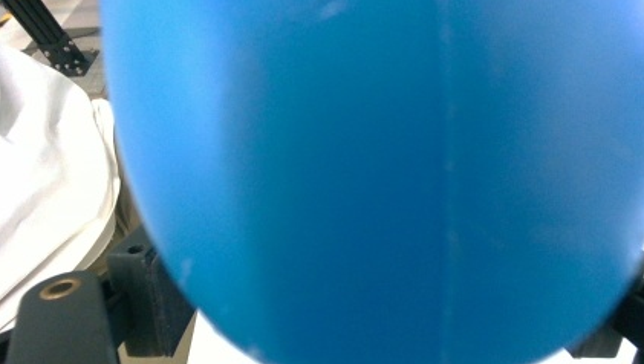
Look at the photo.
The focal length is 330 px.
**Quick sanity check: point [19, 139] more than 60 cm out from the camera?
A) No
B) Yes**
A)

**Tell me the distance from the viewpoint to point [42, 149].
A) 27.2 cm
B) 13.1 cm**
A)

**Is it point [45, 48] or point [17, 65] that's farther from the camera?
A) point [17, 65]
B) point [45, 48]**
B)

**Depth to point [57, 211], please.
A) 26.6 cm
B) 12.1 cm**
A)

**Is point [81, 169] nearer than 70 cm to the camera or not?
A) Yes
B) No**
A)

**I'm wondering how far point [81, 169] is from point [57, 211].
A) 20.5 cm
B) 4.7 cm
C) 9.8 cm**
B)

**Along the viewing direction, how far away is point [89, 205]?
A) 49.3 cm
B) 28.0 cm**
B)

